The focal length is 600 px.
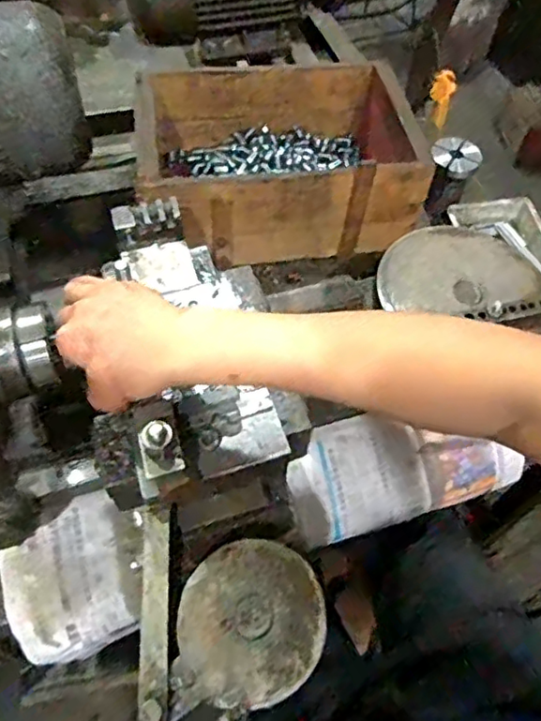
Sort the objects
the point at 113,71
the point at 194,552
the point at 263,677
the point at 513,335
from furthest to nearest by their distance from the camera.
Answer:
1. the point at 113,71
2. the point at 194,552
3. the point at 263,677
4. the point at 513,335

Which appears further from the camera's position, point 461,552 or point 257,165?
point 257,165

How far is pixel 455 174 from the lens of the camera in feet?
2.688

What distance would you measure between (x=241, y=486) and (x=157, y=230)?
28.1cm

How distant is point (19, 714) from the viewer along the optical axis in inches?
46.59

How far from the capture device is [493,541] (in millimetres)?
676

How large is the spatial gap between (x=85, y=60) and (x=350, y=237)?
2.191 ft

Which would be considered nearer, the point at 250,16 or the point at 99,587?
the point at 99,587

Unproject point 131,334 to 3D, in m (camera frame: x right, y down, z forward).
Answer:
(-0.089, -0.018, 0.388)

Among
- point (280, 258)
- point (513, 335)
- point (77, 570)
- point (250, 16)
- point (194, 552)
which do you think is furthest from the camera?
point (250, 16)

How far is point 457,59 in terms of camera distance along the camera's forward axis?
2.536m

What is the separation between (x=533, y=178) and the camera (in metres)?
2.390

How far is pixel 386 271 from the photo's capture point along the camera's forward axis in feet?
2.079

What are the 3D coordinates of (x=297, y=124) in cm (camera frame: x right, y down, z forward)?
(4.2, -35.9, 87.5)

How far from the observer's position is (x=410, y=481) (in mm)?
653

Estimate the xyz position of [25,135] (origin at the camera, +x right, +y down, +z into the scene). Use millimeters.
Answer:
(-267, -246, 638)

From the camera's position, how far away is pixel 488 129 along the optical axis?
243.2 cm

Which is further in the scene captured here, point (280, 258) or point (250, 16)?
point (250, 16)

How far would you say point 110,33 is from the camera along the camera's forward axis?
1.148 meters

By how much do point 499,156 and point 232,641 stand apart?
7.880ft

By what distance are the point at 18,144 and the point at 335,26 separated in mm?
818

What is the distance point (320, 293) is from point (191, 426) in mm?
239

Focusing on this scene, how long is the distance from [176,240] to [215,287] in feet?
0.385
